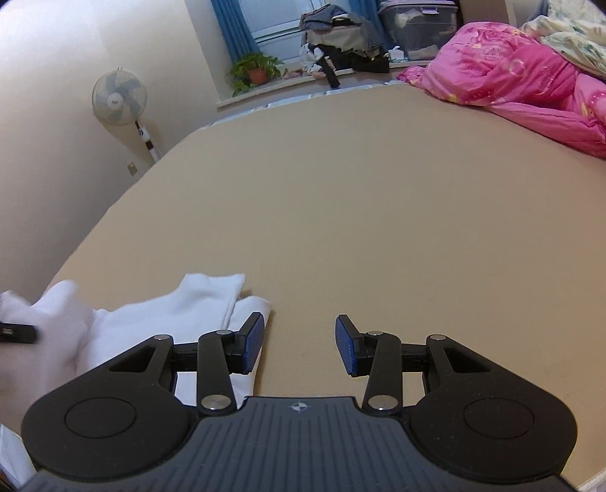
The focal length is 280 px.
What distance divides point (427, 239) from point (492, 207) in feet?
0.463

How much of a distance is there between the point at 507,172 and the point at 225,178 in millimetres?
662

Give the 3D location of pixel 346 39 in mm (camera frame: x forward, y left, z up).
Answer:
(1656, -310, 1603)

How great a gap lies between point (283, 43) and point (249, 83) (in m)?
0.562

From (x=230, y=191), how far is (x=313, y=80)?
1571 millimetres

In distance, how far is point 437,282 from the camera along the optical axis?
0.299 m

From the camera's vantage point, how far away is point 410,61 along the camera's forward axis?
4.987 ft

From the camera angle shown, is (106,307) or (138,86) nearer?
(106,307)

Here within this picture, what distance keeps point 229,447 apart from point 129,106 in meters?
2.223

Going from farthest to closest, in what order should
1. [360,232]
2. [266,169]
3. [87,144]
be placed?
[87,144]
[266,169]
[360,232]

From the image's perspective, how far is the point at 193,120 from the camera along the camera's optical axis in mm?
1902

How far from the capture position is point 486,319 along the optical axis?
0.243 meters

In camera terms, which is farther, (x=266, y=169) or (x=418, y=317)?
(x=266, y=169)

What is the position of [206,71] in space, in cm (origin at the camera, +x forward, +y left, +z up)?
(166.8, 72.1, 133.5)

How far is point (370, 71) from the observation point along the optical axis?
1.611 metres

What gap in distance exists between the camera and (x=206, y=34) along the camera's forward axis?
163.1cm

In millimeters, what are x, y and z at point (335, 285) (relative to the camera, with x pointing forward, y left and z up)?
(338, -36, -38)

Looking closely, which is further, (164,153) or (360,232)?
(164,153)

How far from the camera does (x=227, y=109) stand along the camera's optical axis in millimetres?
1885

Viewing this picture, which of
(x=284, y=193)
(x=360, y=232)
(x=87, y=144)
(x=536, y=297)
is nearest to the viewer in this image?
(x=536, y=297)

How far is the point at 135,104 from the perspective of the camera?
154.0 centimetres

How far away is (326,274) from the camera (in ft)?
1.166

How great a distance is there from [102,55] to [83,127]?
0.677m
